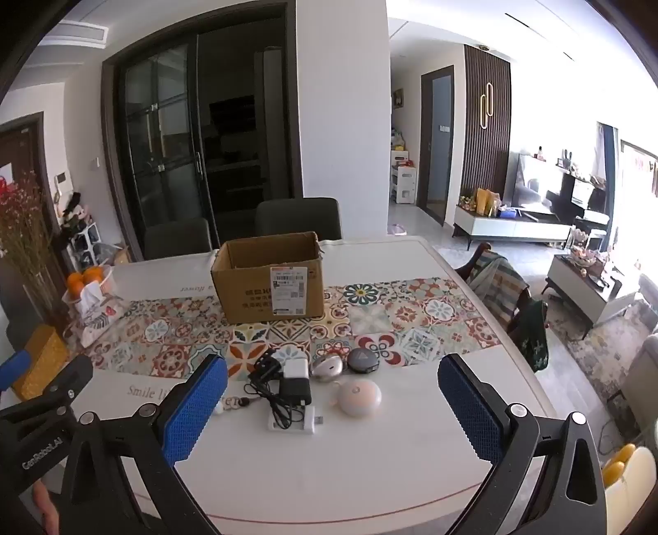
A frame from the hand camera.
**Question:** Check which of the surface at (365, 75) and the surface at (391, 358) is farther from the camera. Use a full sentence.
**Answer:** Checking the surface at (365, 75) against the surface at (391, 358), the farther from the camera turns out to be the surface at (365, 75).

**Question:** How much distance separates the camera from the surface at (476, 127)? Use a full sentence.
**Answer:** Along the camera's viewing axis, the surface at (476, 127) is 6.7 ft out.

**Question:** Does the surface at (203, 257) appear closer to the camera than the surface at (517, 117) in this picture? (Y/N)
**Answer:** Y

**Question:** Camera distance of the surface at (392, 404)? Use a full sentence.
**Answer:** The depth of the surface at (392, 404) is 1.3 ft.

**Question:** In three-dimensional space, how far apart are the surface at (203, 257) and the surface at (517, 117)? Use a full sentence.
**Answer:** The direct distance between the surface at (203, 257) and the surface at (517, 117) works out to 11.3 ft.

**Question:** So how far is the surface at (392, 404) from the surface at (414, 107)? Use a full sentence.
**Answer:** The distance from the surface at (392, 404) to the surface at (414, 107) is 13.5 ft.

